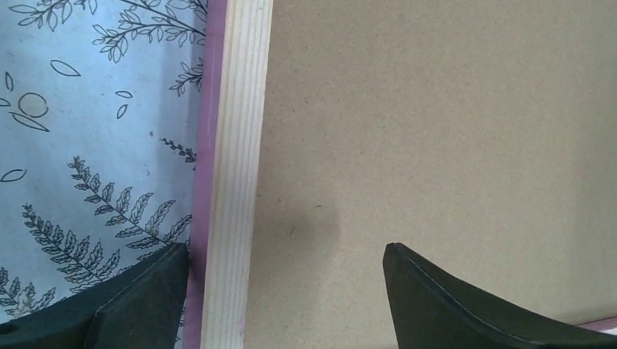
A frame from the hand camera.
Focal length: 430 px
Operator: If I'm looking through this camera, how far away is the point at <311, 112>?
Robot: 16.9 cm.
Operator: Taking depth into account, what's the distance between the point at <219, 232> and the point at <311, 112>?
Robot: 5.9 cm.
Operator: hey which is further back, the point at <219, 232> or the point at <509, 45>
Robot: The point at <509, 45>.
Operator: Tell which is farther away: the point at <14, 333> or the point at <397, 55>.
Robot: The point at <397, 55>.
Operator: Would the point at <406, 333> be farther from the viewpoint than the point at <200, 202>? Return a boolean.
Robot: False
